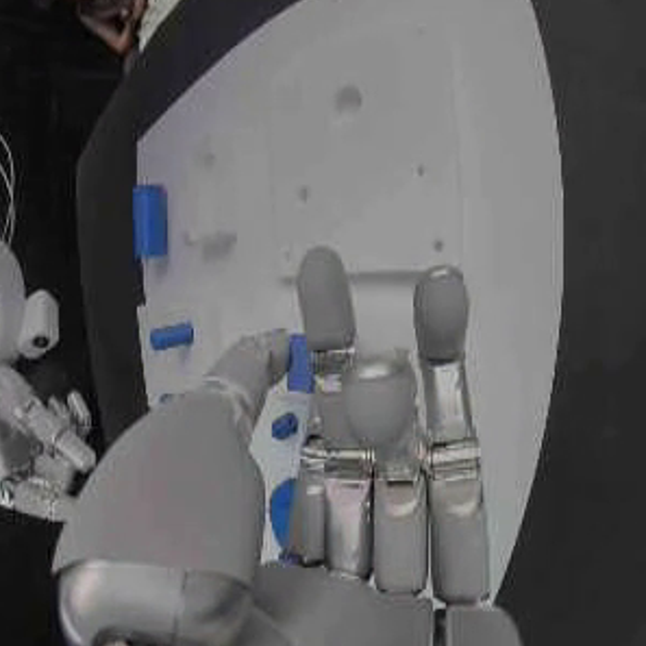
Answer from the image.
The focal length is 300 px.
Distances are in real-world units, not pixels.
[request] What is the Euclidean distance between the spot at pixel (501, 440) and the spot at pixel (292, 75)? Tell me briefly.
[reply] Close to 21.1 centimeters.
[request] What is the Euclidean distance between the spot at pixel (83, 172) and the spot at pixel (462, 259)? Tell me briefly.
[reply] Close to 66.1 centimeters.
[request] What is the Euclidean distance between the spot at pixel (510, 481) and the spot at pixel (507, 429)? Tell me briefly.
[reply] Close to 2.4 centimeters.
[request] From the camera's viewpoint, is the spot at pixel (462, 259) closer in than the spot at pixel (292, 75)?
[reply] yep
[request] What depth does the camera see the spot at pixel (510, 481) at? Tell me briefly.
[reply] Approximately 13.2 centimeters.
